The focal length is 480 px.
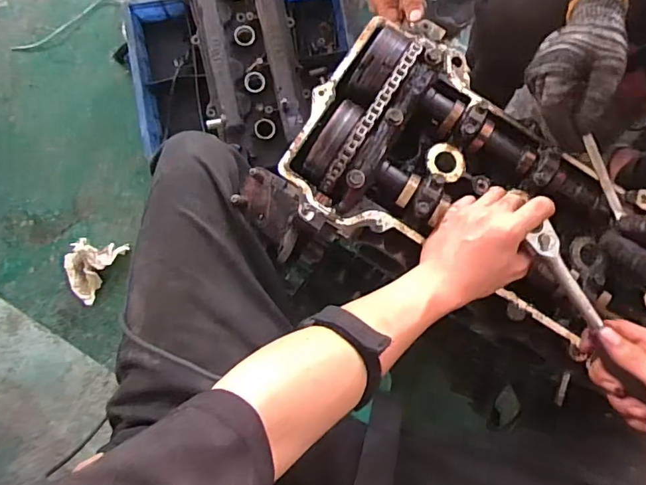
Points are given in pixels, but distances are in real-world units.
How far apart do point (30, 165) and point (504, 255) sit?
984mm

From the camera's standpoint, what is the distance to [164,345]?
45.9 cm

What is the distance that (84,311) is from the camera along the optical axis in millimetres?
979

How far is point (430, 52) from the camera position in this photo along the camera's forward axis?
1.527ft

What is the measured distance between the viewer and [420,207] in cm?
44.2

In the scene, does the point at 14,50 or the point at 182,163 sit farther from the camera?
the point at 14,50

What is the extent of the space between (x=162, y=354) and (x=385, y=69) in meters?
0.346

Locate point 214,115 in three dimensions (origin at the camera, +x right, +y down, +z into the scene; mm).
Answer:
(-199, -235, 860)

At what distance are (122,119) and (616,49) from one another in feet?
2.913

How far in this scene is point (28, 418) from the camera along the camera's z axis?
3.232 ft

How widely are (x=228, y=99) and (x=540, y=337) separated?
631 millimetres

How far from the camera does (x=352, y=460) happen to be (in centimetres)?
49.3

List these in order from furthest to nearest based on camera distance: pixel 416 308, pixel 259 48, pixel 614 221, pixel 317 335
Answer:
pixel 259 48 → pixel 614 221 → pixel 416 308 → pixel 317 335

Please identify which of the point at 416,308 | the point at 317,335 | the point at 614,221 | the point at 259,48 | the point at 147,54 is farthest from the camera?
the point at 147,54

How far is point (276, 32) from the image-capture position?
0.812 meters

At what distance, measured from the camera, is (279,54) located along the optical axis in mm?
811

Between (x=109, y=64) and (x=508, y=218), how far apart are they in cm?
89.0

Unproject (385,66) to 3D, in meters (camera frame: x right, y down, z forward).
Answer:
(0.061, -0.171, 0.451)

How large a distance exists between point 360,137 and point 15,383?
37.08 inches

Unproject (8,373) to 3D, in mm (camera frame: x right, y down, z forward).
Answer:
(-628, 258, 969)

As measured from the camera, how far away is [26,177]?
991mm

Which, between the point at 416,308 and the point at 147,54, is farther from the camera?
the point at 147,54

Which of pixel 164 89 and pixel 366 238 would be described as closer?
pixel 366 238
